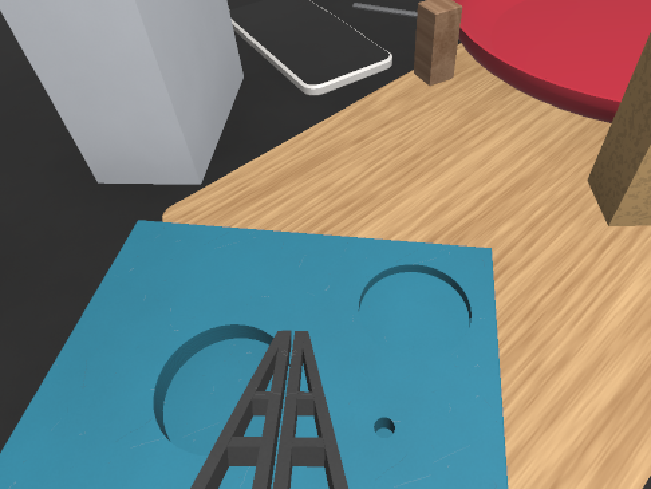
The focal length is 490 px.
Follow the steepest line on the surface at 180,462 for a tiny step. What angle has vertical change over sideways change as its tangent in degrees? 0°
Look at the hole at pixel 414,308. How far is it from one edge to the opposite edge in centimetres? 4.4 cm
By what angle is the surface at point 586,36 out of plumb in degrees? 90°
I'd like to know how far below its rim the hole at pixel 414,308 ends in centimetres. 0.5 cm
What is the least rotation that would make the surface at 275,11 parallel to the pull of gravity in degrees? 90°
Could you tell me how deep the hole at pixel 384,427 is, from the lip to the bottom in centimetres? 1.0 cm
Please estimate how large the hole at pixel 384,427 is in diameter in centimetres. 0.7 cm
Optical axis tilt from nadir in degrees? 41°
